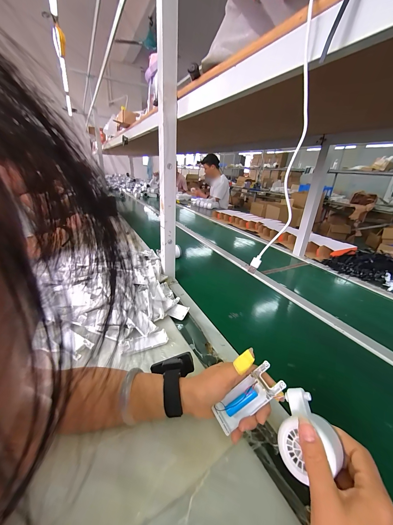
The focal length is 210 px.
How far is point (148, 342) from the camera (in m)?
0.46
